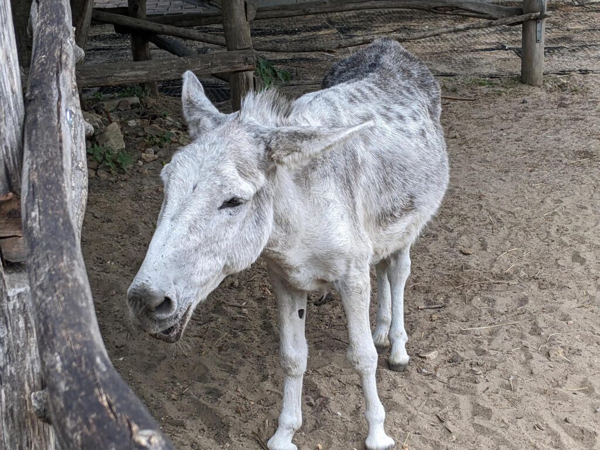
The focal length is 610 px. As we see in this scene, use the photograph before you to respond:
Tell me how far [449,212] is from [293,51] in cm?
296

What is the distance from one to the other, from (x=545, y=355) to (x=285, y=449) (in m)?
1.85

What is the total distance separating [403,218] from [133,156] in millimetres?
3676

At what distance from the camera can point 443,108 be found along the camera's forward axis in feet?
26.6

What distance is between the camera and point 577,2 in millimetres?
12250

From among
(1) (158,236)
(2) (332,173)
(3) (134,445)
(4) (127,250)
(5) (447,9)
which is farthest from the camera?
(5) (447,9)

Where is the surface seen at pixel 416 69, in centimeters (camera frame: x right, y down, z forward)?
(86, -114, 452)

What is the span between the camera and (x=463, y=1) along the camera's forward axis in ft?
27.6

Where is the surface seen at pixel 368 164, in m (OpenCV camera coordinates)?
(0.38, -0.34, 3.43)

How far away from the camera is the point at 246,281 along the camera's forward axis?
16.7 feet

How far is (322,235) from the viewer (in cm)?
300

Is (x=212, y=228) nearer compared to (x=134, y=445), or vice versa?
(x=134, y=445)

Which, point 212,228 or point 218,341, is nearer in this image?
point 212,228

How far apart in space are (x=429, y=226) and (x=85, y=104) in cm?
399

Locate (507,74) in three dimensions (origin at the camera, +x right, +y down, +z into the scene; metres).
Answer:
(3.07, -2.23, 9.12)

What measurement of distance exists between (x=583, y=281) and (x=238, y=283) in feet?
8.91

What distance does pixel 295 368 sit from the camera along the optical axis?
3.48 meters

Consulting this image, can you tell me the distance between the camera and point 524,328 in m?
4.33

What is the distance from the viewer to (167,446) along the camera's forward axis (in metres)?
1.11

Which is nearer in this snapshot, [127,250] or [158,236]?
[158,236]

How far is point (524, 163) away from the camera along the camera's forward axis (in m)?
6.70

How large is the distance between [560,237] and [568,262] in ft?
1.33

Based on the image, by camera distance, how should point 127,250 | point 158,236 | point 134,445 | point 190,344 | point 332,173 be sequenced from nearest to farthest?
point 134,445 < point 158,236 < point 332,173 < point 190,344 < point 127,250
